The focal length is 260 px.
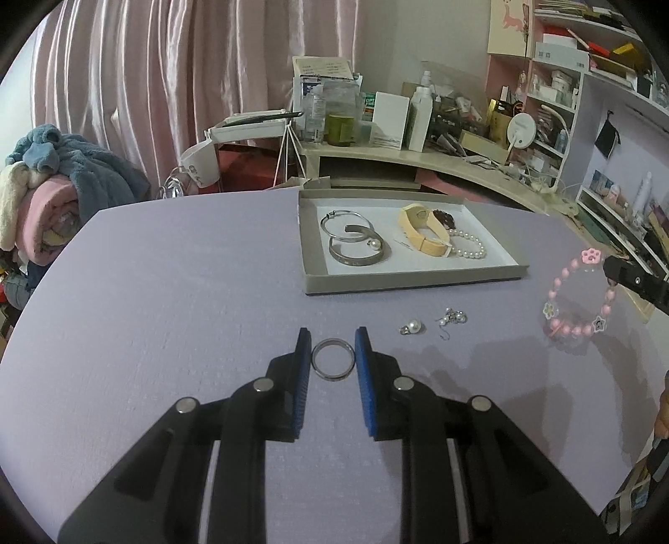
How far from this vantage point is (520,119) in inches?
27.88

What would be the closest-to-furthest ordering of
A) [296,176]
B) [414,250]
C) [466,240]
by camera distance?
[414,250] < [466,240] < [296,176]

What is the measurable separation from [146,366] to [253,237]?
0.661 ft

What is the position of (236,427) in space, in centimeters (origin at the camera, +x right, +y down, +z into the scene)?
(-2.6, 4.1, 5.7)

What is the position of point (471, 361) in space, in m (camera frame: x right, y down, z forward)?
(0.124, 0.080, 0.199)

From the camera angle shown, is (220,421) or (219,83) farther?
(219,83)

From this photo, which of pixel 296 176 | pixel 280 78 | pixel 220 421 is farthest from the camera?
pixel 280 78

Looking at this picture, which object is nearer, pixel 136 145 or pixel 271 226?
pixel 271 226

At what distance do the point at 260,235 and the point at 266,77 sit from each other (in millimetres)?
815

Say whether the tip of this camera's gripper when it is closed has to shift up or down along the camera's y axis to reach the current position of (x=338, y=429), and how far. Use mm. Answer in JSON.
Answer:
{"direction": "down", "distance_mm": 74}

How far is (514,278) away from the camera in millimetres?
291

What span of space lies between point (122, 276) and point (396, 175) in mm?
792

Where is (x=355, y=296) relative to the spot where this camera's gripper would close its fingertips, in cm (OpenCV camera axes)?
(2.2, -1.2, 12.0)

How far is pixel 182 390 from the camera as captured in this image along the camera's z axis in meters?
0.161

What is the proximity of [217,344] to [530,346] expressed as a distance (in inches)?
12.31

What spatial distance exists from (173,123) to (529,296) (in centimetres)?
115.7

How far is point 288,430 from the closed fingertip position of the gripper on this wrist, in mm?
69

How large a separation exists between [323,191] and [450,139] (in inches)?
30.91

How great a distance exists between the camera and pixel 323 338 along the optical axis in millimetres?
212

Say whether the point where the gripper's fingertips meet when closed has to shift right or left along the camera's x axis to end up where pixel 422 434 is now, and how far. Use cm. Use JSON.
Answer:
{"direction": "right", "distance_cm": 2.3}

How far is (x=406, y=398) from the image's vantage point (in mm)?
70

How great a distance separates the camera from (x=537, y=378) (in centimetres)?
17.9

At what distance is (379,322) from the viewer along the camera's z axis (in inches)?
9.00

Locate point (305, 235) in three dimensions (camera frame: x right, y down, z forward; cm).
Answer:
(-3.5, -4.8, 31.9)

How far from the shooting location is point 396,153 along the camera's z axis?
2.357 ft

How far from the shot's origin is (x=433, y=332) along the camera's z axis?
223 mm

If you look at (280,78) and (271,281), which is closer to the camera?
(271,281)
